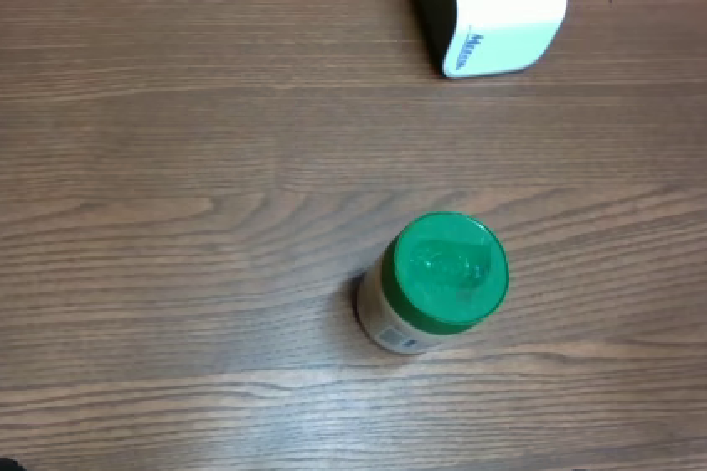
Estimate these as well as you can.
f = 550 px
the jar measured length (cm) = 9.5
the jar real width (cm) = 6.0
the jar camera distance (cm) = 28.7
